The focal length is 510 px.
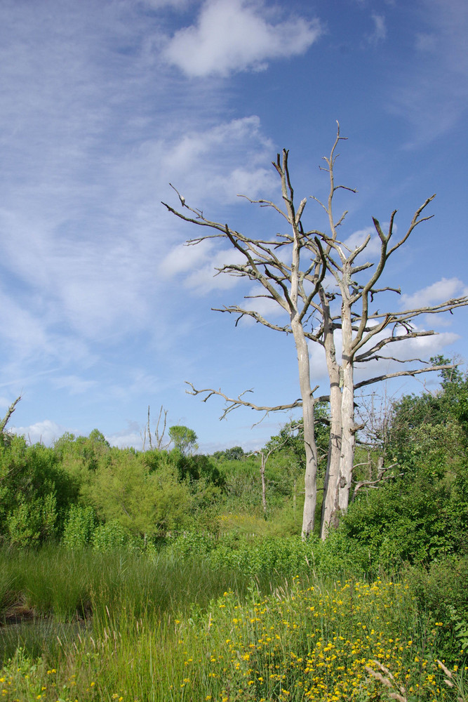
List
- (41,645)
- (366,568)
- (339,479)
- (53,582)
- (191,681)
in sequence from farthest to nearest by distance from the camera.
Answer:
(339,479) → (366,568) → (53,582) → (41,645) → (191,681)

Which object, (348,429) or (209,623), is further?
(348,429)

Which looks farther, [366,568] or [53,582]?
[366,568]

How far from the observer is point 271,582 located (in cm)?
657

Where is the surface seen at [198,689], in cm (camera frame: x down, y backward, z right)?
(252, -377, -27)

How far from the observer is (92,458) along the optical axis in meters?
17.0

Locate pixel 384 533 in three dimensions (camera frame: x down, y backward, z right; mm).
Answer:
(2920, -8102, 2408)

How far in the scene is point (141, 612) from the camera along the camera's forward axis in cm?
546

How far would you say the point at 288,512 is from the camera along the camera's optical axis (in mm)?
13547

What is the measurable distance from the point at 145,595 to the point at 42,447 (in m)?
9.63

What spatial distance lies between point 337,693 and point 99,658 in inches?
77.2

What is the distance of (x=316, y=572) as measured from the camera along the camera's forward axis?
7.70 m

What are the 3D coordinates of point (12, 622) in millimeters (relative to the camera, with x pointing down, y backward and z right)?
(3405, -6344, -2775)

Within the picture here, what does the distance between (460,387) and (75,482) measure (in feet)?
66.0

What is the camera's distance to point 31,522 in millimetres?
10719

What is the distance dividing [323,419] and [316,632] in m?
7.65

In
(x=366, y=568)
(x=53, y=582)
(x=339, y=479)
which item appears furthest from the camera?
(x=339, y=479)

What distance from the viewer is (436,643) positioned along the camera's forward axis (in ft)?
15.5

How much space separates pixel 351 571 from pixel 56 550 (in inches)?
212

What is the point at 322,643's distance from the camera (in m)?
4.21

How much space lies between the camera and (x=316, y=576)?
24.3 ft

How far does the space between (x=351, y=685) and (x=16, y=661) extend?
2531mm

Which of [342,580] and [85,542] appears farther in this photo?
[85,542]
